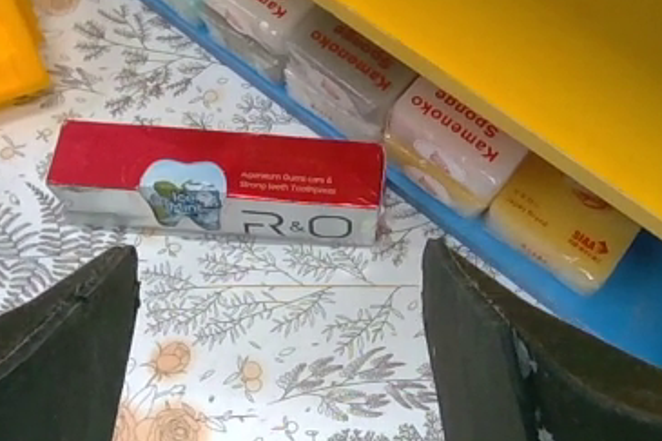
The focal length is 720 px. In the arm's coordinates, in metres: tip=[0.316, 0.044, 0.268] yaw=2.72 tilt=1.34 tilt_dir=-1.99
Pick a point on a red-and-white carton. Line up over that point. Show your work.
Red-and-white carton: pixel (216, 186)
Spot straight below the gripper: (308, 424)
Error right in the picture ~ -0.047 m
Error up in the picture ~ 0.117 m
Picture right, in the arm's axes = (cos(yaw), sin(yaw)) = (cos(2.72), sin(2.72)) = (-0.912, 0.409)
Picture up, in the arm's axes = (-sin(yaw), cos(yaw)) = (-0.409, -0.912)
Move = error right * picture right + error up * picture up = -0.047 * (-0.912, 0.409) + 0.117 * (-0.409, -0.912) = (-0.005, -0.126) m
New position = tip + move = (0.316, 0.044) + (-0.005, -0.126) = (0.311, -0.082) m
Distance to move = sqrt((-0.005)**2 + (-0.126)**2) = 0.126 m
Lined up to begin with (within 0.02 m)? 0.126 >= 0.02, so no
